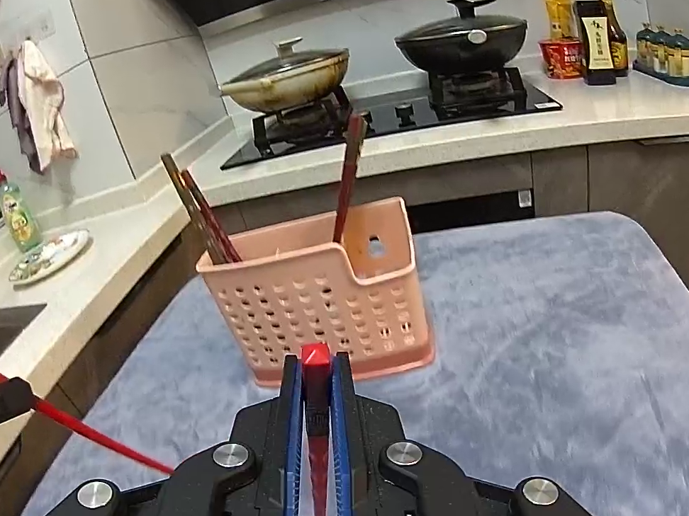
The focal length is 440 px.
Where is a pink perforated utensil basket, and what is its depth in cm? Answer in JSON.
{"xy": [298, 288], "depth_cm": 36.5}
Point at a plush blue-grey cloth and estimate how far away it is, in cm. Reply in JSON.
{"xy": [577, 368], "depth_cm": 32.6}
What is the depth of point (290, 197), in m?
0.87
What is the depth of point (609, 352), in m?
0.33
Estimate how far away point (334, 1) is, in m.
1.15
